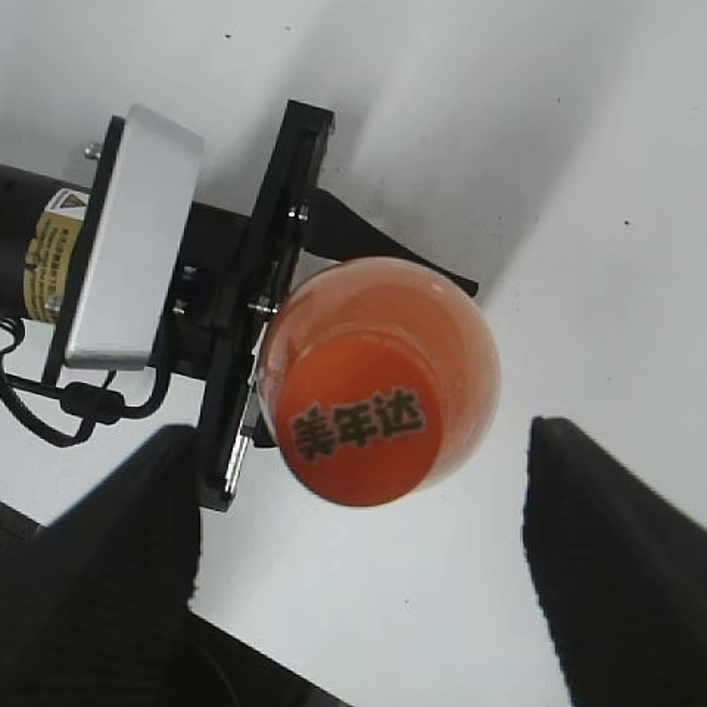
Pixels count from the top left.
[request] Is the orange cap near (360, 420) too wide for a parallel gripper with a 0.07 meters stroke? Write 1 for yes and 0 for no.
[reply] 0
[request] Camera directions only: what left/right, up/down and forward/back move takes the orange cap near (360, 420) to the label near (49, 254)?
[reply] 0.112 meters to the left, then 0.040 meters up, then 0.142 meters forward
